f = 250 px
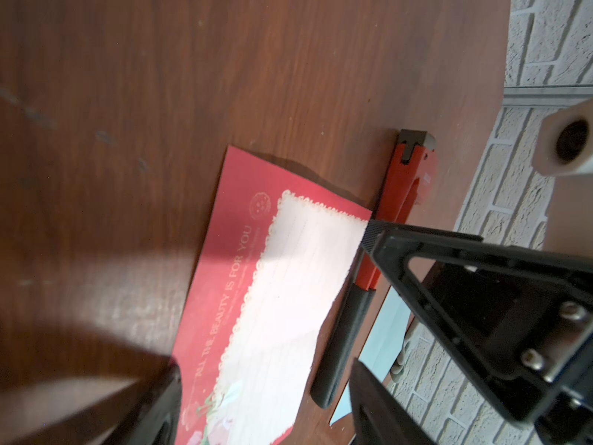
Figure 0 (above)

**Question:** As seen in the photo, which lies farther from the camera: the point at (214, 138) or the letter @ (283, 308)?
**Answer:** the letter @ (283, 308)

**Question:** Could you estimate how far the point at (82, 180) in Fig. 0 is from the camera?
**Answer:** 2.1 inches

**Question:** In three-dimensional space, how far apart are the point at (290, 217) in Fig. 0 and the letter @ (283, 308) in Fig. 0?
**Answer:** 1.9 inches

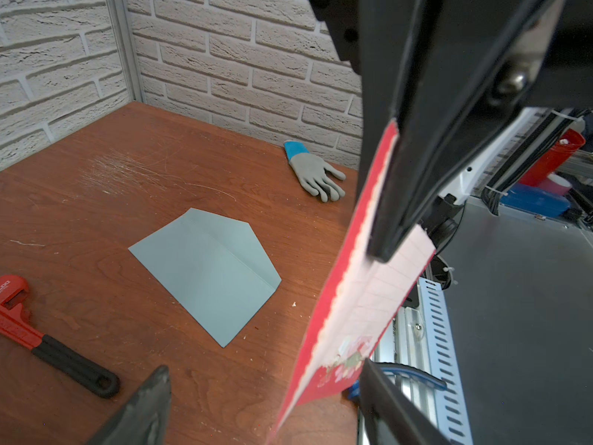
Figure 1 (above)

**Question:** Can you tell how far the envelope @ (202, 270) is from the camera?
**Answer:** 15.1 inches

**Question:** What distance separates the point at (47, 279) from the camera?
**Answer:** 12.3 inches

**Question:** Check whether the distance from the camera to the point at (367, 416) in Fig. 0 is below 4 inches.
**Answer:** yes

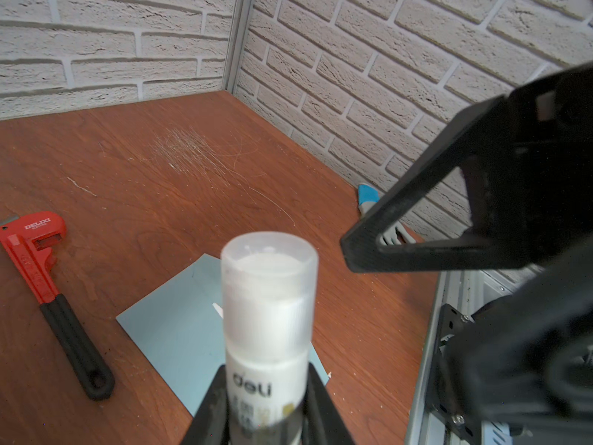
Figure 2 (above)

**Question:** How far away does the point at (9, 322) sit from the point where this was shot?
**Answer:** 8.2 inches

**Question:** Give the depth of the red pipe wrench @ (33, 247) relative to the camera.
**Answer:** 9.4 inches

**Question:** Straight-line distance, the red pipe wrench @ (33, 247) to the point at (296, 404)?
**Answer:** 13.3 inches

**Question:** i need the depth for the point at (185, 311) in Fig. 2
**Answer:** 11.3 inches

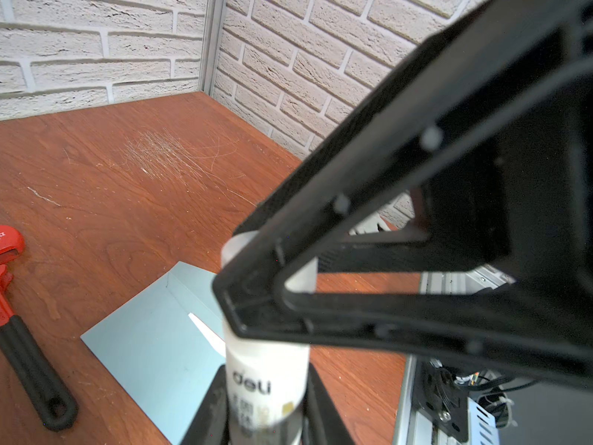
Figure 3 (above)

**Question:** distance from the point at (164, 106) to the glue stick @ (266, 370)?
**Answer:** 26.3 inches

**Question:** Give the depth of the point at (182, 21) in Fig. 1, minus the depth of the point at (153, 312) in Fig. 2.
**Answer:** 13.3 inches

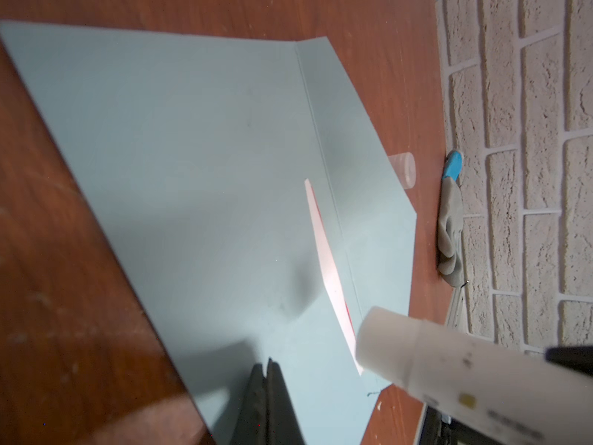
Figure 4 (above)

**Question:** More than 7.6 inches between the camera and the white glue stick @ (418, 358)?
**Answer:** no

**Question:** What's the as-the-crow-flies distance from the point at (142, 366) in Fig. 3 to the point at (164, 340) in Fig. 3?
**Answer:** 1.2 inches

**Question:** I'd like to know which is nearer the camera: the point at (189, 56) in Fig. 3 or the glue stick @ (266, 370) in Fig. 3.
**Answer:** the glue stick @ (266, 370) in Fig. 3

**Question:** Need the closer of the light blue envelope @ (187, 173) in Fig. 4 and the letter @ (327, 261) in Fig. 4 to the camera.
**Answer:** the light blue envelope

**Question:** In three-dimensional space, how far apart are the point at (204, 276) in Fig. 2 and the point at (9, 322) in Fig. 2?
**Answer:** 7.7 inches

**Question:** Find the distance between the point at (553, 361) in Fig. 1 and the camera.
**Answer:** 16.9 inches

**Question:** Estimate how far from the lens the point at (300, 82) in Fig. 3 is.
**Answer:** 25.1 inches

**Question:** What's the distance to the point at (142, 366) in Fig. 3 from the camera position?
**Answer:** 9.2 inches

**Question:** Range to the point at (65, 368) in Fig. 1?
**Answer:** 9.6 inches

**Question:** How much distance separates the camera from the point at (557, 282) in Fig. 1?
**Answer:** 22.0 inches

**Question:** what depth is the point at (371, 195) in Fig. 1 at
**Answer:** 3.0 inches

